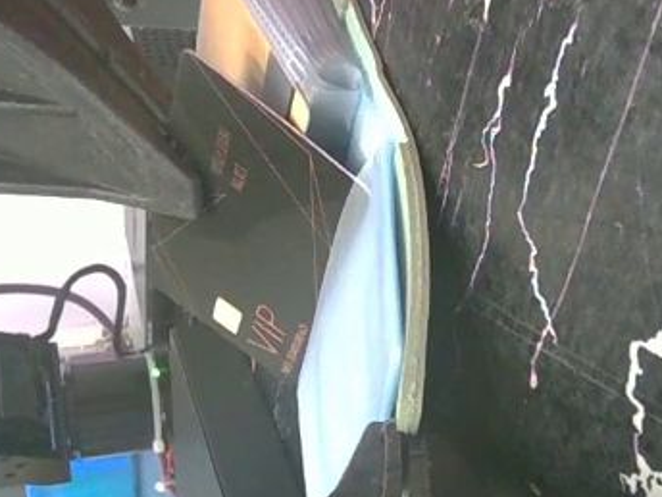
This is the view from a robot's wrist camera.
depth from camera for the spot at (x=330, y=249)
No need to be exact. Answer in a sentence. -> I'd say 19 cm.
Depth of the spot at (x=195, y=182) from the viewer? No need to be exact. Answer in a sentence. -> It's roughly 21 cm from the lens.
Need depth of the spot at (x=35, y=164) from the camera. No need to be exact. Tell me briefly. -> Somewhere near 22 cm.
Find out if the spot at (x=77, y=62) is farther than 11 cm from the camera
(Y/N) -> Y
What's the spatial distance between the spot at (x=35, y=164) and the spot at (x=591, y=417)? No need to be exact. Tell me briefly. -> Just about 16 cm.
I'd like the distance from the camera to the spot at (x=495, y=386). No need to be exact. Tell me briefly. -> 14 cm from the camera.
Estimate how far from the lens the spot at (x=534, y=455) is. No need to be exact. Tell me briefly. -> About 13 cm from the camera.
